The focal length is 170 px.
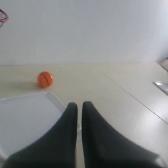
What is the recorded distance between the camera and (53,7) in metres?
0.654

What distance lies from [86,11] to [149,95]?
0.611 m

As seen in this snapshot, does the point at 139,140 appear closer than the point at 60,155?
No

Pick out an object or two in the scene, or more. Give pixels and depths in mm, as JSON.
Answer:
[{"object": "orange ball", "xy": [45, 79], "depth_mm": 636}, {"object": "white tray", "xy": [11, 115], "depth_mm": 483}]

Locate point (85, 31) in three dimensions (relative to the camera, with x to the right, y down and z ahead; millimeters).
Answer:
(6, -266, 860)

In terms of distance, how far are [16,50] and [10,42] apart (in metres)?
0.046

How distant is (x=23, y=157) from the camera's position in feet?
0.180

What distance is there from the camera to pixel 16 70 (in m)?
0.695

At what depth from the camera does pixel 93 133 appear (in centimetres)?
7.7

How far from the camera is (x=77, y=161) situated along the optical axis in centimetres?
45.1

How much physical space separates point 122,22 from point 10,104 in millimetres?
806

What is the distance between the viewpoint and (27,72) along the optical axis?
0.710 metres

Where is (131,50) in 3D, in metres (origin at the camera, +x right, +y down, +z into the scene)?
(0.369, -0.263, 1.354)

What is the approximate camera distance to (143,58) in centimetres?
164.5

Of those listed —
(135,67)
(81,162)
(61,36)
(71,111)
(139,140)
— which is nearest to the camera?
(71,111)

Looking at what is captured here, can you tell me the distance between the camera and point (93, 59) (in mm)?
1082

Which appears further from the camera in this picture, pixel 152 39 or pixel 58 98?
pixel 152 39

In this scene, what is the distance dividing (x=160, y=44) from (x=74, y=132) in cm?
185.4
